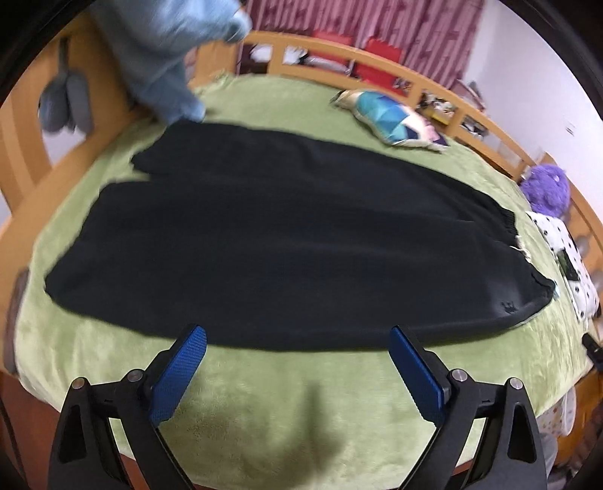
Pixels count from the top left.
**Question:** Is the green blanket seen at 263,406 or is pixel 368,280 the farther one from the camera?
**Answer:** pixel 368,280

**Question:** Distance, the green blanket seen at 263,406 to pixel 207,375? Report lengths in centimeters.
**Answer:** 5.4 centimeters

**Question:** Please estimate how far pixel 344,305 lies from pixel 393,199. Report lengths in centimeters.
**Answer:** 26.4 centimeters

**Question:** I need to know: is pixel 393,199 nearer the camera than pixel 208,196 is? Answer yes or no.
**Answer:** no

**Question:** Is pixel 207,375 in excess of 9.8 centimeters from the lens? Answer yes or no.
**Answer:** yes

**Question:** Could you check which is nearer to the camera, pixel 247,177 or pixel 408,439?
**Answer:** pixel 408,439

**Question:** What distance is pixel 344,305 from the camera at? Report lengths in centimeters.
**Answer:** 23.5 centimeters

